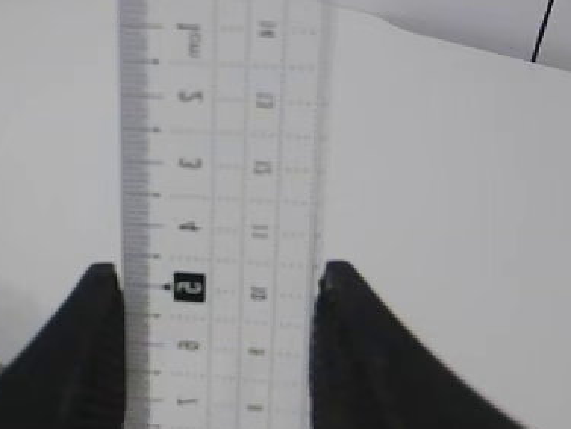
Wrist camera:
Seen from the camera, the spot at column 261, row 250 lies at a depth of 0.11 metres.
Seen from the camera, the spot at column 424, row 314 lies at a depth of 0.42 metres.
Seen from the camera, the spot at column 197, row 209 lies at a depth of 0.11 metres.
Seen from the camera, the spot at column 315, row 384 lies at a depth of 0.12 metres.
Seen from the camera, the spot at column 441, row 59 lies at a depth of 0.72 metres.
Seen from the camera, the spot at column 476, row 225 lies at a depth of 0.50 metres.
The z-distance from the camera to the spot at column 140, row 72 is 0.10 metres.
